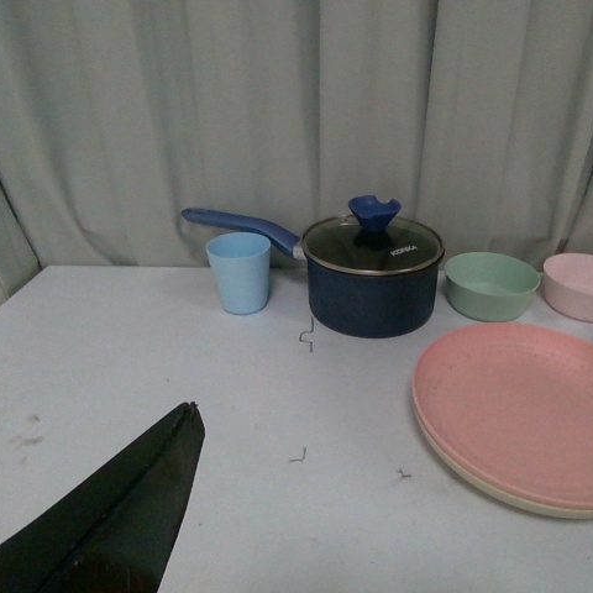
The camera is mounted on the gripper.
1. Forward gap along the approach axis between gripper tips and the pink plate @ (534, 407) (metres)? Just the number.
0.276
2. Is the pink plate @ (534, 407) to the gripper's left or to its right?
right
